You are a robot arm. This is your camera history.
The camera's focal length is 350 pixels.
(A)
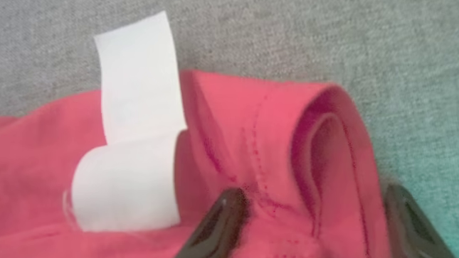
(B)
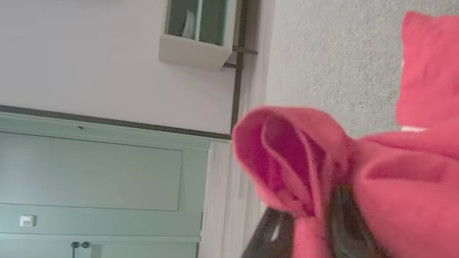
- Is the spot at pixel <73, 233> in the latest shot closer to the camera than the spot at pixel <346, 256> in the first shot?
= No
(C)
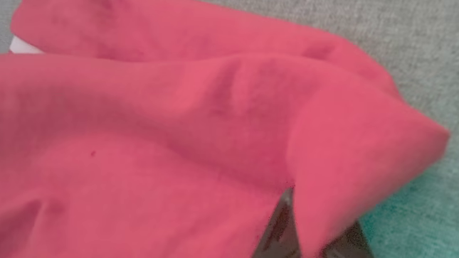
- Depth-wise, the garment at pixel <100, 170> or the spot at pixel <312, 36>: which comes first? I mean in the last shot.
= spot at pixel <312, 36>
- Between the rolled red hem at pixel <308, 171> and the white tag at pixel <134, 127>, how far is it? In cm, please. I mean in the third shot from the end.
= 5.3
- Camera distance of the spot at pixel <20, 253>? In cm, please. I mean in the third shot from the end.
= 11.0
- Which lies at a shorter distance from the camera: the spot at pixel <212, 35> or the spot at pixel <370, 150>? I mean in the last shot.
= spot at pixel <370, 150>
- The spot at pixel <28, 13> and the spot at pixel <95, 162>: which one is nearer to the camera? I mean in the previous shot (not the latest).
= spot at pixel <28, 13>
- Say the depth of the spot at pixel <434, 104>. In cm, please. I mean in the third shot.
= 8.5
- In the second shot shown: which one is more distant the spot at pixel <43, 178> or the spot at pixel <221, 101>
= spot at pixel <43, 178>
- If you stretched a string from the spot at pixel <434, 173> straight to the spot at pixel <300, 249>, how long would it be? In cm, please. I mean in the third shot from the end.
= 4.0
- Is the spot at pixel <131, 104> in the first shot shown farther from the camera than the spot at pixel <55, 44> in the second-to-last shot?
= No
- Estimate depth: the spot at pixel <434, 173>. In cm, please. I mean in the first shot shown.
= 8.1
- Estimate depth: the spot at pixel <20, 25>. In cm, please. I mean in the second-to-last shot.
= 197.0
